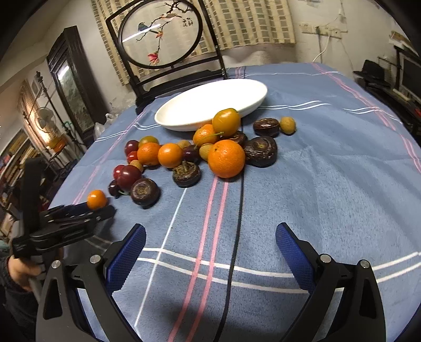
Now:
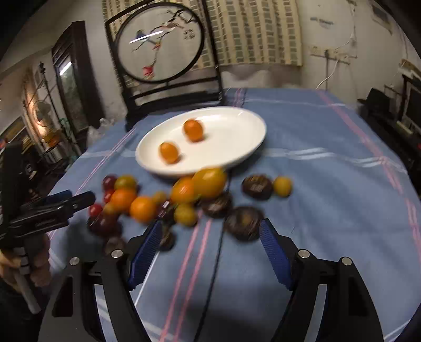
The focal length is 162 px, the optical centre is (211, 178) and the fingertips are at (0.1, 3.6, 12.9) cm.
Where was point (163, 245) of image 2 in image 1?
[191, 178]
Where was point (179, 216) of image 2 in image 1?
[203, 151]
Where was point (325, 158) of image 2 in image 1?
[322, 106]
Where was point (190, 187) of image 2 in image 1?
[210, 128]
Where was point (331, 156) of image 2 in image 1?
[328, 105]
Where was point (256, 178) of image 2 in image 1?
[264, 119]
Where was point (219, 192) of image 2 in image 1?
[235, 129]
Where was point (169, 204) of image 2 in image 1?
[193, 145]
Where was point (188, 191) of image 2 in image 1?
[209, 131]
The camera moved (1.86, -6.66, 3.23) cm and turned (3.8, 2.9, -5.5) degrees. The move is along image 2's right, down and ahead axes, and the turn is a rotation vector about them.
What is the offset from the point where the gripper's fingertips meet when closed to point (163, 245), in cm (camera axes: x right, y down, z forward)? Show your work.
In image 1: (191, 178)
Lens distortion: too large to triangulate
Depth ≈ 16.2 cm
Right of the camera ≈ -5.2 cm
Down from the camera ≈ 7.3 cm
From the fingertips = (right, down, depth) − fingertips = (-5.2, 7.3, 16.2) − (0.1, 3.6, 12.9) = (-5.3, 3.7, 3.3) cm
Between the fingers? no
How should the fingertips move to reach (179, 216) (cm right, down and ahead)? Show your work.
In image 1: (203, 151)
Lens distortion: small
Corrected for the turn = (203, 151) rotated by (-3.8, -2.9, 5.5) degrees = (197, 161)
Parallax in y = 161 − 216 = -55 px
Pixels from centre = 161 − 178 = -17 px
Depth = (focal length × move down − pixels from centre × move ahead) ÷ parallax = (162 × (-6.66) − (-17) × 3.23) ÷ (-55) = (-1078.92 − (-54.91)) ÷ (-55) = -1024.01 ÷ (-55) = 18.6 cm
Right of the camera ≈ -3.8 cm
Down from the camera ≈ 4.5 cm
From the fingertips = (right, down, depth) − fingertips = (-3.8, 4.5, 18.6) − (0.1, 3.6, 12.9) = (-3.9, 0.9, 5.7) cm
Between the fingers? no
